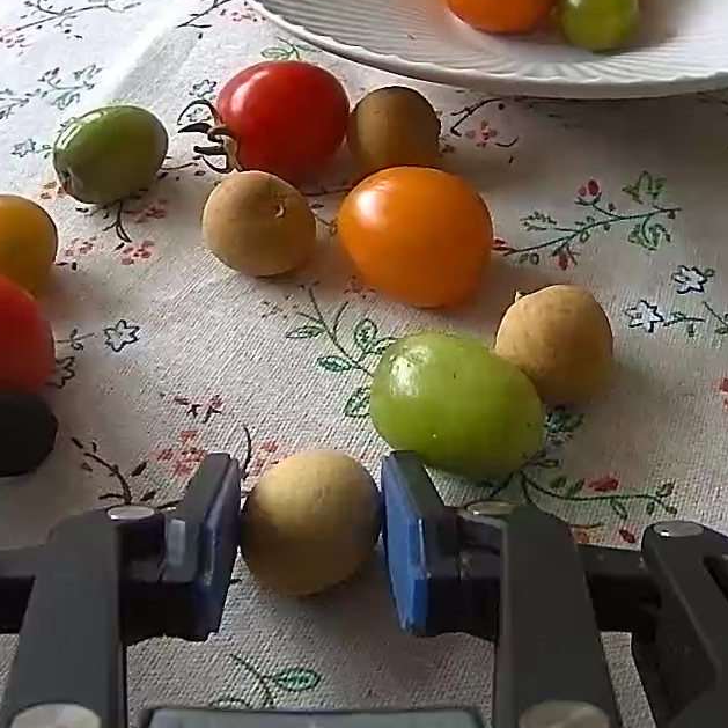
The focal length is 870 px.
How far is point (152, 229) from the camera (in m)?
0.239
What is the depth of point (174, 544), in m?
0.101
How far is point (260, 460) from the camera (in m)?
0.180
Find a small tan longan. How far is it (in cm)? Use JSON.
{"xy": [311, 520], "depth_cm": 14.4}
